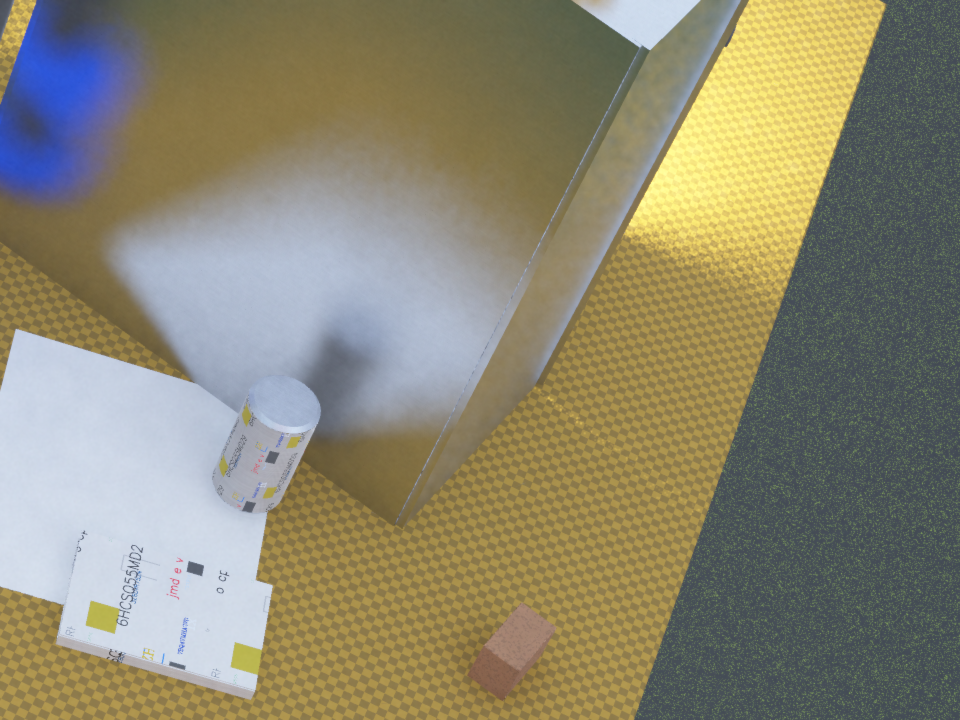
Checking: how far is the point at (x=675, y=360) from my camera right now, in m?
Approximately 3.66 m
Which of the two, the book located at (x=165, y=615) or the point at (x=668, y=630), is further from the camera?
The point at (x=668, y=630)
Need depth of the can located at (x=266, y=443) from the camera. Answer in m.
Approximately 3.27 m
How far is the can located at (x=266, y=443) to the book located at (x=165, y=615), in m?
Approximately 0.18 m
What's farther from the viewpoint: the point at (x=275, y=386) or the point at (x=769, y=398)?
The point at (x=769, y=398)
